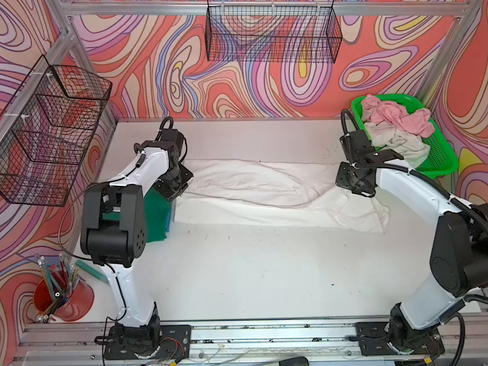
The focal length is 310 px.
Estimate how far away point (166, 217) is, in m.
0.95
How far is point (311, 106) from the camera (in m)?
1.24
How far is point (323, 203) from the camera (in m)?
0.96
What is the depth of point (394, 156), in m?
0.66
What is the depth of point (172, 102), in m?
1.22
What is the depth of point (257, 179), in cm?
105.4
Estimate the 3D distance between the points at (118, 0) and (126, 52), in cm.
17.8
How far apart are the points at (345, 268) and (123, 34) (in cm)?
98.7
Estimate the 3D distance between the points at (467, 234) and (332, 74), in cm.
79.1
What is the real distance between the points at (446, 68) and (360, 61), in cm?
28.9
